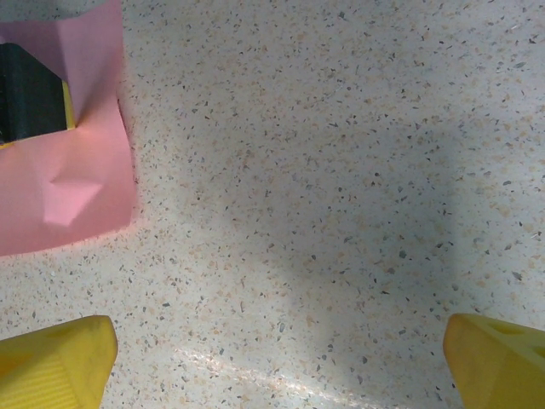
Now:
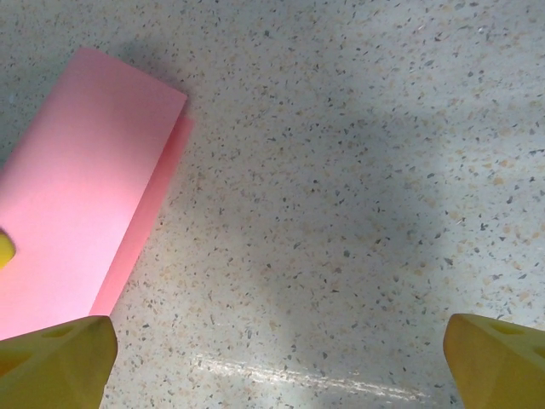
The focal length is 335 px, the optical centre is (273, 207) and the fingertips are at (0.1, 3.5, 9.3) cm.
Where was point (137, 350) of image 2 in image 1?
[153, 330]
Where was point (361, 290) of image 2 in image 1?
[414, 295]
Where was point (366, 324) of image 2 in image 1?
[416, 332]
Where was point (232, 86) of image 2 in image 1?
[296, 65]
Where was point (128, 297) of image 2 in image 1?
[150, 272]
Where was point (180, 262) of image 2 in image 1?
[213, 241]
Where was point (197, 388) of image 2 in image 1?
[215, 378]
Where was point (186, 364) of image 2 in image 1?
[206, 350]
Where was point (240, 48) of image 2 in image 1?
[310, 26]
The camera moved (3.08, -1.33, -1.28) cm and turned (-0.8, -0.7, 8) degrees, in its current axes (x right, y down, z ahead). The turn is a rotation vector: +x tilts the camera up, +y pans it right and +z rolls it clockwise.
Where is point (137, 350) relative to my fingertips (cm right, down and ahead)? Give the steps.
Same point in image 1: (153, 330)
Lens distortion: small
Without the rotation = (153, 330) rotated by (0.8, 0.7, -8) degrees = (176, 339)
Parallax in x = 176 - 137 = 39 px
Pixels from centre = 176 - 273 = -97 px
Depth = (focal length × move right - pixels from centre × move ahead) / parallax = (335 × 3.08 - (-97) × (-1.28)) / 39 = (1031.8 - 124.16) / 39 = 907.64 / 39 = 23.3 cm
Right of the camera ≈ -9.6 cm
Down from the camera ≈ 10.0 cm
From the fingertips = (right, down, depth) - fingertips = (-9.6, 10.0, 23.3) - (0.1, 3.5, 9.3) = (-9.7, 6.5, 14.0) cm
Between the fingers? no
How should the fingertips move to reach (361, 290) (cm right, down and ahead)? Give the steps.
Same point in image 1: (414, 295)
Lens distortion: small
Without the rotation = (414, 295) rotated by (0.8, 0.7, -8) degrees = (429, 270)
Parallax in x = 429 - 361 = 68 px
Pixels from centre = 429 - 273 = 156 px
Depth = (focal length × move right - pixels from centre × move ahead) / parallax = (335 × 3.08 - 156 × (-1.28)) / 68 = (1031.8 - (-199.68)) / 68 = 1231.48 / 68 = 18.1 cm
Right of the camera = (x - centre x) × depth / focal length = (361 - 273) × 18.1 / 335 = 4.8 cm
Down from the camera = (y - centre y) × depth / focal length = (290 - 207) × 18.1 / 335 = 4.5 cm
From the fingertips = (right, down, depth) - fingertips = (4.8, 4.5, 18.1) - (0.1, 3.5, 9.3) = (4.7, 1.0, 8.8) cm
Between the fingers? no
